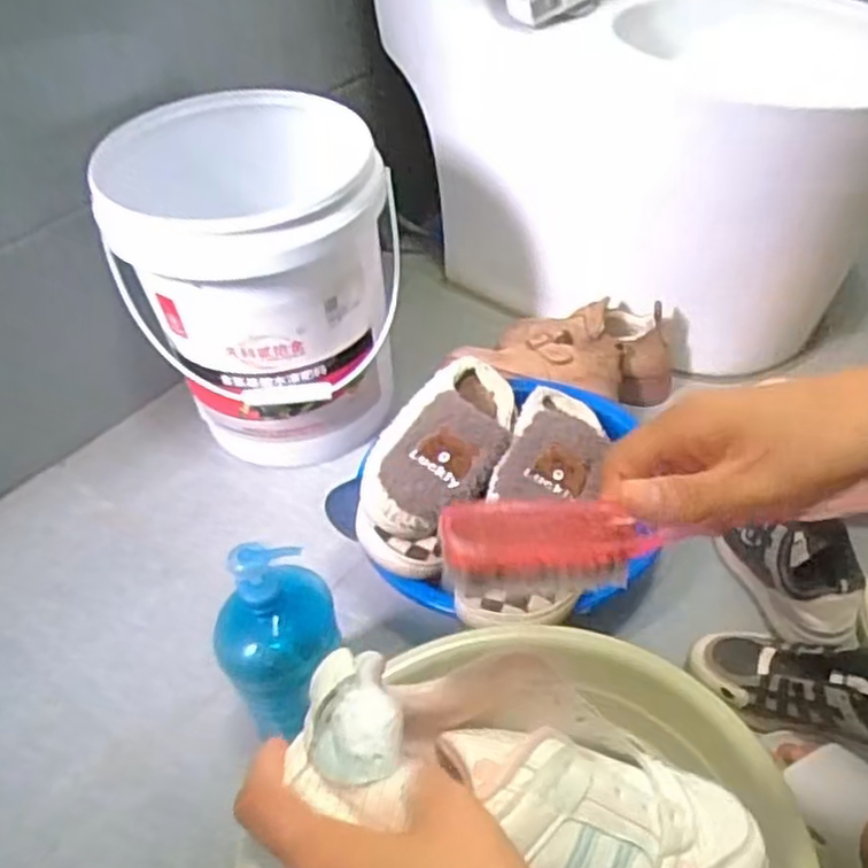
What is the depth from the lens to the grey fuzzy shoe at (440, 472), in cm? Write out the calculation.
Edge pixels: (486, 364), (375, 564)
True span parallel to the image plane ~ 23.8 cm
Span in pixels = sqrt((486 - 375)**2 + (564 - 364)**2) = 229 px
Focal length ~ 810 px
Distance from the camera = focal length * true span / span in pixels = 810 * 23.8 / 229 = 84.2 cm
